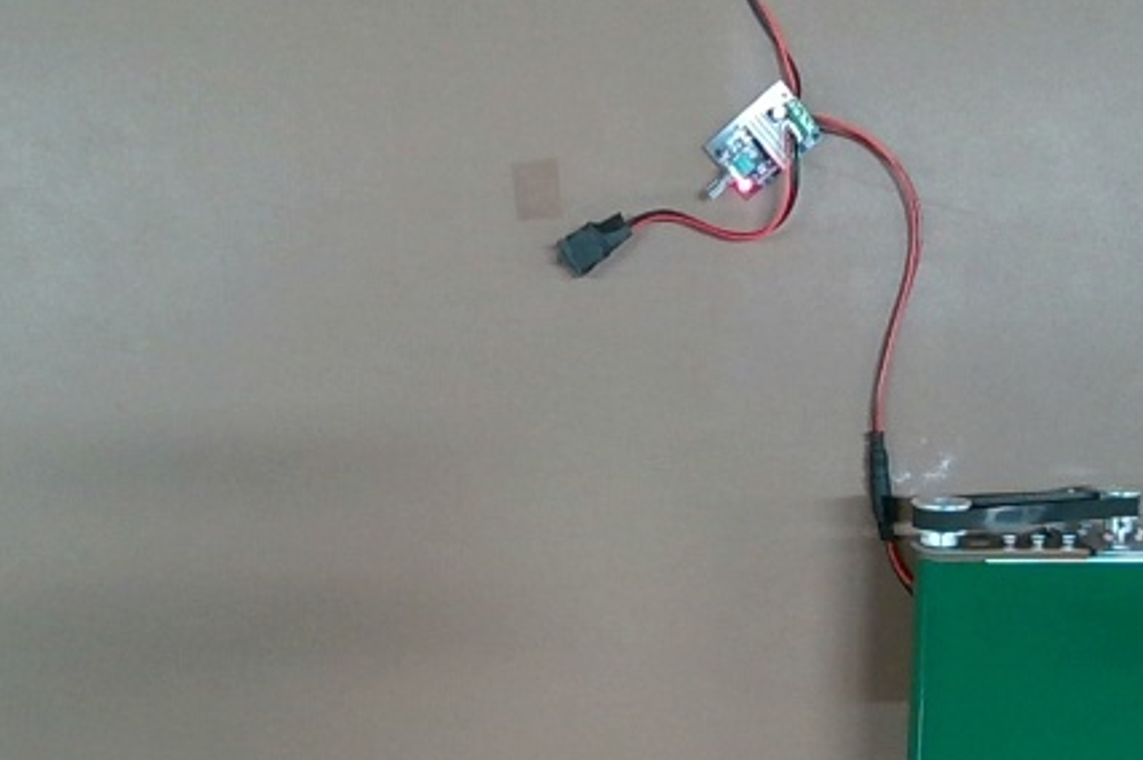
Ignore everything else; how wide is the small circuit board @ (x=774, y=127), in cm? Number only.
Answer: 3.4
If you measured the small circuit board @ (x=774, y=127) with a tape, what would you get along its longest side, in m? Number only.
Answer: 0.063
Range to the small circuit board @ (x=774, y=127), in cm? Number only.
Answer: 52.3
